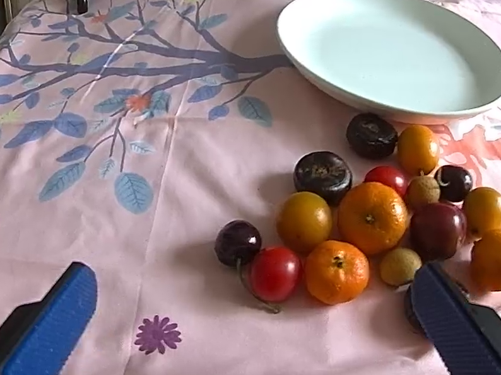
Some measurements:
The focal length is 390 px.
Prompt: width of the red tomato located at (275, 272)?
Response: 29 millimetres

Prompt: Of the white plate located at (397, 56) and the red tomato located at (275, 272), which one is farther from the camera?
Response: the white plate

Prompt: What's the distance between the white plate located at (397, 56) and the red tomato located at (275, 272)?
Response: 291 millimetres

